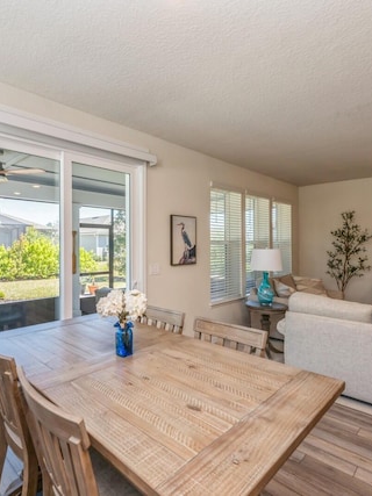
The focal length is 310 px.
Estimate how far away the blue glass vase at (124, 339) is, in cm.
164.2
